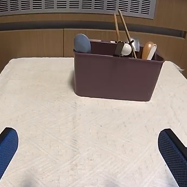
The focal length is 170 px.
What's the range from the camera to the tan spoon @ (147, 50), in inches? 14.4
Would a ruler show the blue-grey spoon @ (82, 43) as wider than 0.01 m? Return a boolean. True
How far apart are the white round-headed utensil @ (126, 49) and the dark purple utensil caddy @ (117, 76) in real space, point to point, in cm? 6.2
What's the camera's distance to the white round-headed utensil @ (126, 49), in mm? 301
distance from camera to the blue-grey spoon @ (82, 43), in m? 0.305
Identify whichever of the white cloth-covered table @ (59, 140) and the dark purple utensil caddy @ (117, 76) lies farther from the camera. dark purple utensil caddy
